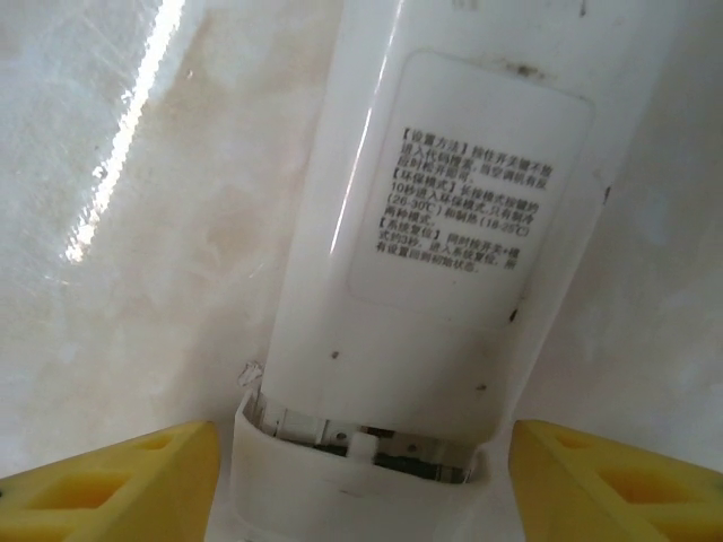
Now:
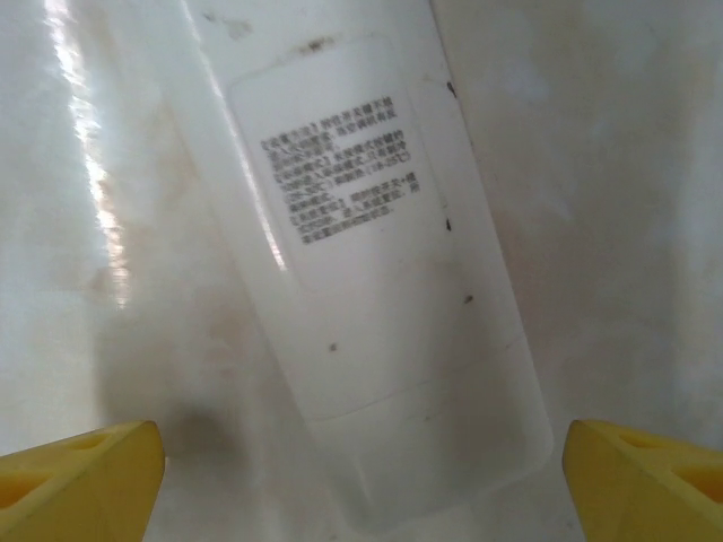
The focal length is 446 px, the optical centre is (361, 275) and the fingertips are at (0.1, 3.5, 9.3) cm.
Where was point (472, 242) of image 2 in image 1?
[519, 342]
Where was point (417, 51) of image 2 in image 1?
[609, 143]
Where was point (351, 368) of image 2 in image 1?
[335, 383]
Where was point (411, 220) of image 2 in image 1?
[485, 291]
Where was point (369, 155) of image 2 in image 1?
[494, 208]
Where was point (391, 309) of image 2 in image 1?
[408, 356]
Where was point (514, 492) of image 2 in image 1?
out of view
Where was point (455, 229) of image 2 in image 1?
[515, 323]
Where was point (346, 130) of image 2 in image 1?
[490, 171]
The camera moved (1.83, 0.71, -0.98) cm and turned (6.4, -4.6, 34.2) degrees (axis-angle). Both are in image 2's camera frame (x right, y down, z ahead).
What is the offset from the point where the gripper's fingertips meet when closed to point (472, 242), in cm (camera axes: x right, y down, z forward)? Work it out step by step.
Same point in image 1: (519, 342)
Lens distortion: small
With the camera's turn undone = (519, 342) rotated by (-6.4, 4.6, -34.2) degrees = (586, 277)
Disparity in x = 586 - 472 = 114 px
Pixels from centre = 586 - 361 = 225 px
Depth = (focal length * move right - pixels from centre * move ahead) / disparity = (446 * 1.83 - 225 * (-0.98)) / 114 = (816.18 - (-220.5)) / 114 = 1036.68 / 114 = 9.1 cm
Right of the camera = (x - centre x) * depth / focal length = (472 - 361) * 9.1 / 446 = 2.3 cm
Down from the camera = (y - centre y) * depth / focal length = (242 - 275) * 9.1 / 446 = -0.7 cm
From the fingertips = (right, down, depth) - fingertips = (2.3, -0.7, 9.1) - (0.1, 3.5, 9.3) = (2.2, -4.2, -0.2) cm
Between the fingers? no
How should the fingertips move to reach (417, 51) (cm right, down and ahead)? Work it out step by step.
Same point in image 1: (609, 143)
Lens distortion: small
With the camera's turn undone = (609, 143) rotated by (-6.4, 4.6, -34.2) degrees = (539, 64)
Disparity in x = 539 - 417 = 122 px
Pixels from centre = 539 - 361 = 178 px
Depth = (focal length * move right - pixels from centre * move ahead) / disparity = (446 * 1.83 - 178 * (-0.98)) / 122 = (816.18 - (-174.44)) / 122 = 990.62 / 122 = 8.1 cm
Right of the camera = (x - centre x) * depth / focal length = (417 - 361) * 8.1 / 446 = 1.0 cm
Down from the camera = (y - centre y) * depth / focal length = (51 - 275) * 8.1 / 446 = -4.1 cm
From the fingertips = (right, down, depth) - fingertips = (1.0, -4.1, 8.1) - (0.1, 3.5, 9.3) = (0.9, -7.6, -1.2) cm
Between the fingers? no
